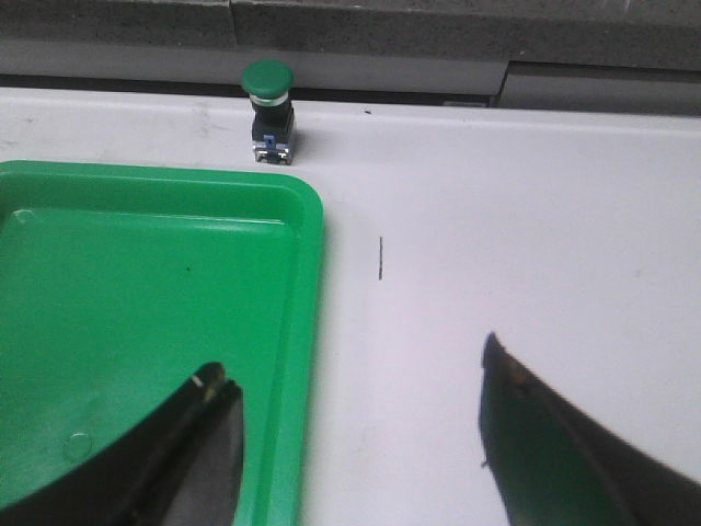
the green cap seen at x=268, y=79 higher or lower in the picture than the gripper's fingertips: Higher.
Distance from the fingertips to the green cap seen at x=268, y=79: 12.5 inches.
